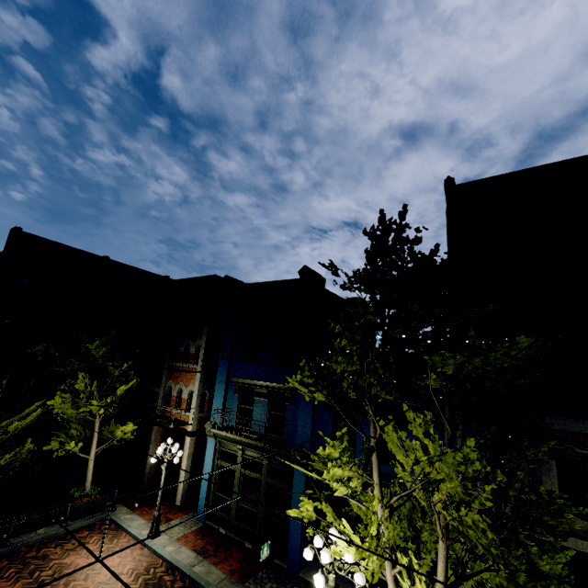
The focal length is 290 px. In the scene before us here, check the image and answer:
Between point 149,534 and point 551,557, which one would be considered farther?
point 149,534

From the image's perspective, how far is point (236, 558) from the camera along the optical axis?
11.1 m

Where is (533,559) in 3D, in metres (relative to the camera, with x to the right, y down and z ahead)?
(4.92, 5.47, 6.04)

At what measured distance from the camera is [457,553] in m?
6.59

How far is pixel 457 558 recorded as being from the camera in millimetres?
6527

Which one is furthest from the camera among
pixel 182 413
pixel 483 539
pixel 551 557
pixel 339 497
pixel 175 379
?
pixel 175 379

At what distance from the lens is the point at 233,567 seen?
10.6 m

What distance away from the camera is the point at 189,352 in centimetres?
1741

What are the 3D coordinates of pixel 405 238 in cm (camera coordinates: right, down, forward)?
(265, -132, 698)

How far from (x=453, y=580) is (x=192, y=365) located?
14.0 metres

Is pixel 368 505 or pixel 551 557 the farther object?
pixel 368 505

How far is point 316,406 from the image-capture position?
1191cm

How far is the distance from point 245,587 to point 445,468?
894 centimetres

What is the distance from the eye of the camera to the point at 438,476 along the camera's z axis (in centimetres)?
563

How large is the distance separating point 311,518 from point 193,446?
1002 centimetres

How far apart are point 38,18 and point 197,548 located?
126076 millimetres

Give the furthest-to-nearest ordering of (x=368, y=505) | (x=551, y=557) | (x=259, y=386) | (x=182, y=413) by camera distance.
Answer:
(x=182, y=413) → (x=259, y=386) → (x=368, y=505) → (x=551, y=557)

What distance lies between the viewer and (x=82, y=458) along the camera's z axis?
19.4m

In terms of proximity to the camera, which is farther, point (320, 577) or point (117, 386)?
point (117, 386)

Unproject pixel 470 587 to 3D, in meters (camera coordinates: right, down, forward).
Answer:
(4.93, 8.17, 8.19)

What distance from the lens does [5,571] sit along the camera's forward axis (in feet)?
31.6

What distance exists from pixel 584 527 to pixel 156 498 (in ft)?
55.7

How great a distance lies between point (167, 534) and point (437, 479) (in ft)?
39.7
